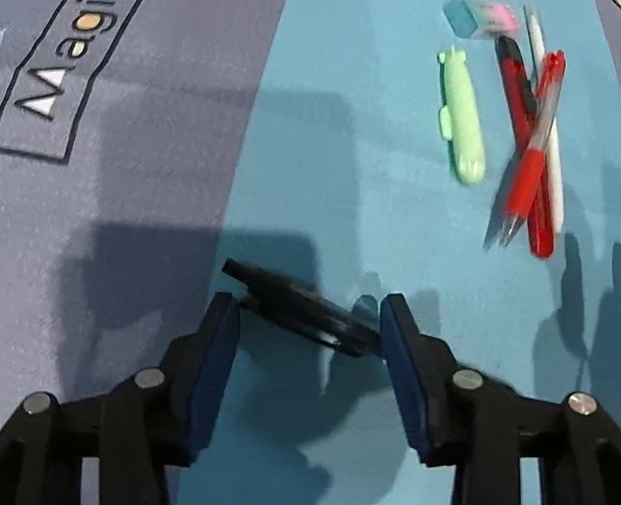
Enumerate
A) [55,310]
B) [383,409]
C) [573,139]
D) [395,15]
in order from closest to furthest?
1. [55,310]
2. [383,409]
3. [395,15]
4. [573,139]

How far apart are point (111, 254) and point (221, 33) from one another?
9.7 cm

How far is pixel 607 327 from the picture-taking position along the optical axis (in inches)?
6.76

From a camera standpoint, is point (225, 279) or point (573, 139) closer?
point (225, 279)

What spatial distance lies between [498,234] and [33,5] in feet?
0.772

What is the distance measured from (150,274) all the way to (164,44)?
0.293 feet

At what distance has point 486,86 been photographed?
0.559 ft

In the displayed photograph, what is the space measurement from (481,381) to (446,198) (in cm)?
9.3

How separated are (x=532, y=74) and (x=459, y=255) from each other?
0.125 metres

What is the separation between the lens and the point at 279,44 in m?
0.145

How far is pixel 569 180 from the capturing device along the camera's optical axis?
0.177 m

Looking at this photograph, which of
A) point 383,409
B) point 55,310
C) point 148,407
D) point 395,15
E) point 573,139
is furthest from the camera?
point 573,139

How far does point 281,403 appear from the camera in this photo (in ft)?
0.419

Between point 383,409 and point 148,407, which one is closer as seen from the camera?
point 148,407

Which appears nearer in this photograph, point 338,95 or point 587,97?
point 338,95

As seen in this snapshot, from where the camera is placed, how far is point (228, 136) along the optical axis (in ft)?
0.443

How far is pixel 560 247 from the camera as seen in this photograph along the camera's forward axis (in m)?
0.168

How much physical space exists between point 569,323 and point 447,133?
0.113 m

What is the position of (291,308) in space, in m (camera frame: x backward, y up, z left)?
(-0.125, -0.018, 0.006)

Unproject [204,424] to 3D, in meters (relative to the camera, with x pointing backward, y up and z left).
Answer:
(-0.078, -0.038, 0.023)

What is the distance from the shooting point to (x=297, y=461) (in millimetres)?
126

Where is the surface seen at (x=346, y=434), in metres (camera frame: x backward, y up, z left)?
(-0.132, -0.066, -0.013)

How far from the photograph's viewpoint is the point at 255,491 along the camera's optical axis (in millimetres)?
121
